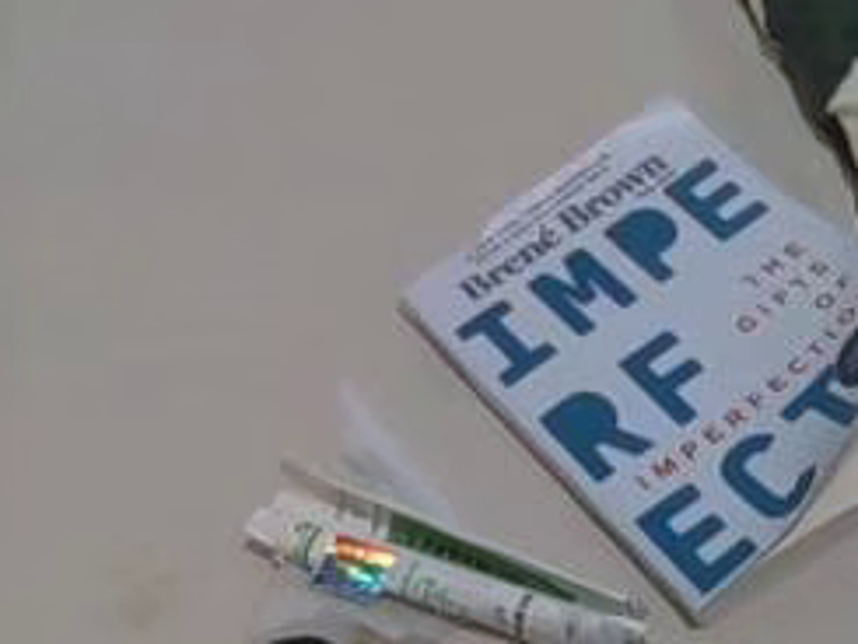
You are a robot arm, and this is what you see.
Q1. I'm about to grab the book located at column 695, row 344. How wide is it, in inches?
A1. That'd be about 5.6in.

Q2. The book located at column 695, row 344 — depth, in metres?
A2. 0.518m.

